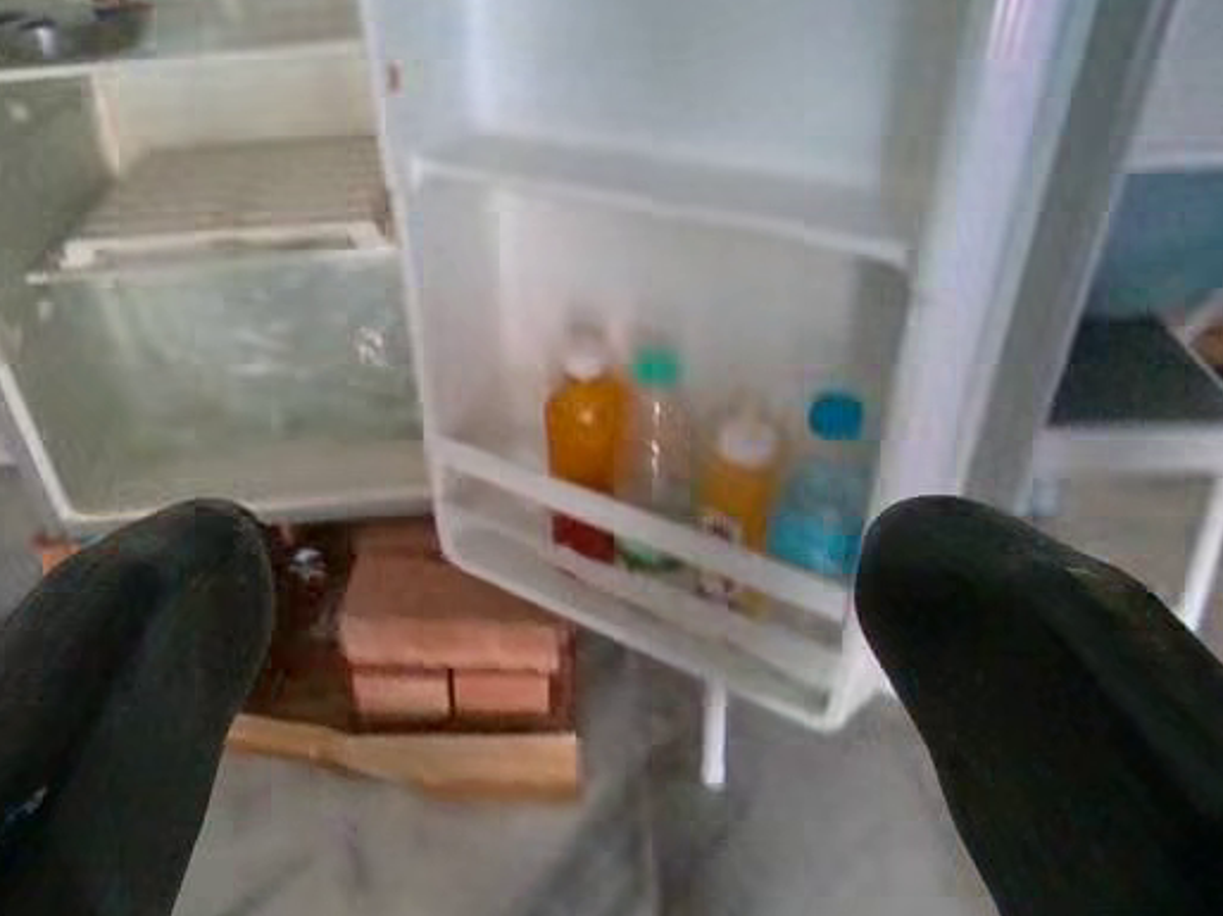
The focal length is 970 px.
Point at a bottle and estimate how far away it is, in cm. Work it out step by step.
Position in the image: (819, 512)
Edge pixels: (807, 566), (850, 393)
Span in the image = sqrt((850 - 807)^2 + (566 - 393)^2) = 178 px
Real span: about 11.1 cm
Distance = focal length * real span / span in the image = 970 * 11.1 / 178 = 60.5 cm
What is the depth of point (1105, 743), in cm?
6.7
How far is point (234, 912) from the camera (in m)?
0.87
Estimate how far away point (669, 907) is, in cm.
84.7
